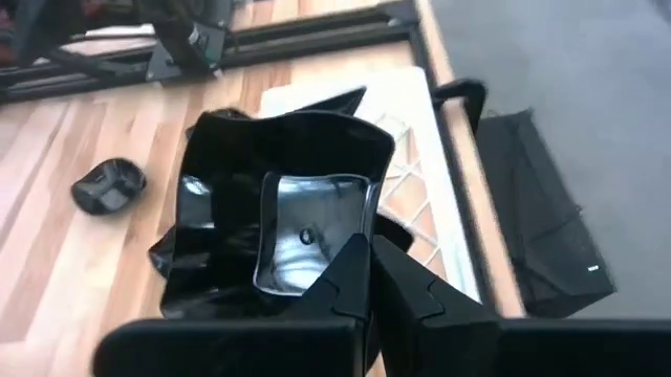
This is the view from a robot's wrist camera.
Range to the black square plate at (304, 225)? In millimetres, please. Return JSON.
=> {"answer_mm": 130}
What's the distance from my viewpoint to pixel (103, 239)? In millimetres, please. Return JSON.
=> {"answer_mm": 438}
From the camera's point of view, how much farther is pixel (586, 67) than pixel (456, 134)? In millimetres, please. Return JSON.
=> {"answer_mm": 1096}
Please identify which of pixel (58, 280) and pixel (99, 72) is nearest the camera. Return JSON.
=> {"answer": "pixel (58, 280)"}
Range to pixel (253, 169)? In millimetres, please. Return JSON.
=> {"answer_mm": 133}
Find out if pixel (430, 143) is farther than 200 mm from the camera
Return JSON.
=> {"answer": true}
